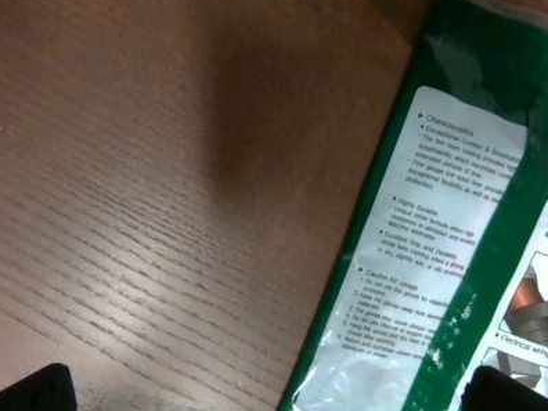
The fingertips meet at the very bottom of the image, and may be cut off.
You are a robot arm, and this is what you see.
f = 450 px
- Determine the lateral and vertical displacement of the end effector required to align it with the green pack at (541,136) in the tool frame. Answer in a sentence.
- In the gripper's own frame, pointing the fingers straight at the green pack at (541,136) calls for a shift of 11.7 centimetres to the right and 2.5 centimetres up.
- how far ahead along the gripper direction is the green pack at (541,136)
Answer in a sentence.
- The green pack at (541,136) lies ahead of the gripper tips, along the gripper axis, by 11.6 centimetres.
